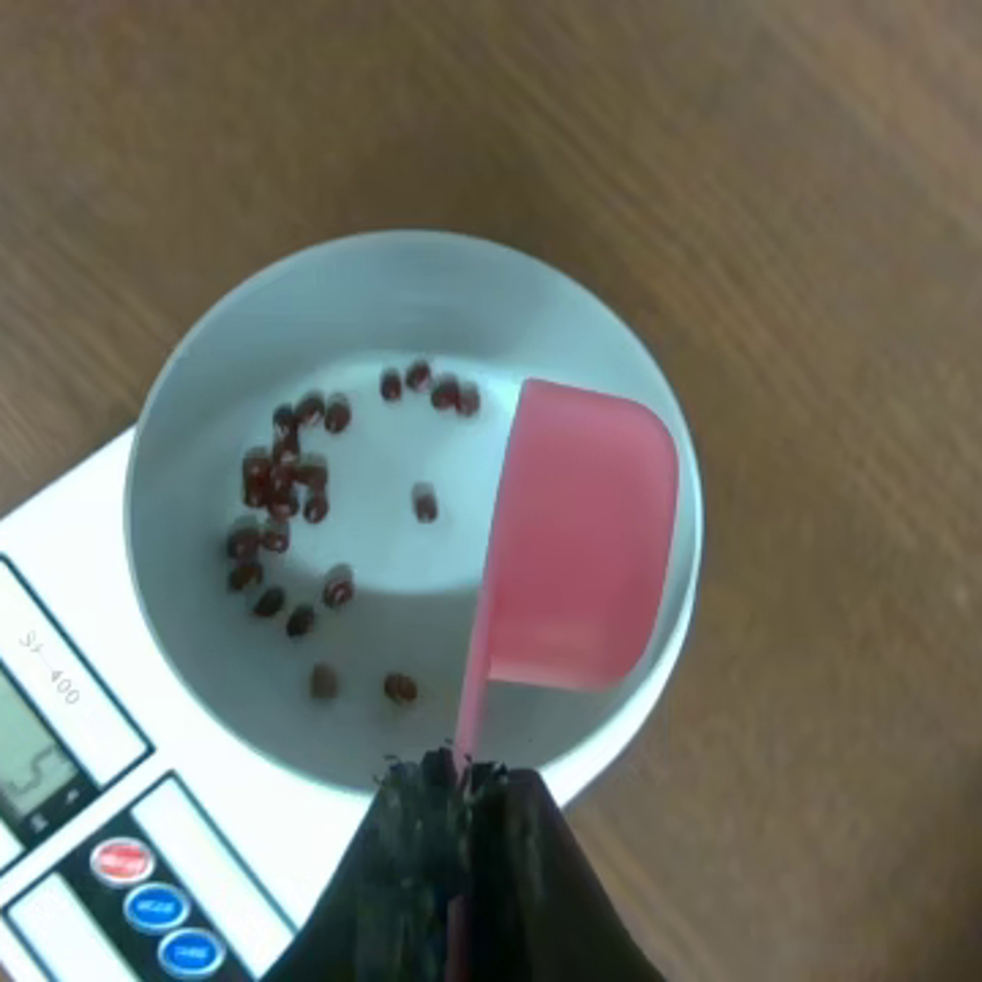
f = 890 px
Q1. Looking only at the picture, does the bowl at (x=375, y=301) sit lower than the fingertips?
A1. no

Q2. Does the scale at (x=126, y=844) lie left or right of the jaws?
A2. left

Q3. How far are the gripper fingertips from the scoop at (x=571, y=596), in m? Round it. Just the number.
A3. 0.03

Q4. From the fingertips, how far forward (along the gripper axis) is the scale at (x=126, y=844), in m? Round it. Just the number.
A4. 0.09

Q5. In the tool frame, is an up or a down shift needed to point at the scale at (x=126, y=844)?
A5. down

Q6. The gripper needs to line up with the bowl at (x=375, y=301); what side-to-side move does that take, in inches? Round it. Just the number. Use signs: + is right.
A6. -1

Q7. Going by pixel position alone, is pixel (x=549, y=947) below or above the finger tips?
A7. below

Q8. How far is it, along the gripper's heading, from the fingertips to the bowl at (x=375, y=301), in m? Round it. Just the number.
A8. 0.14

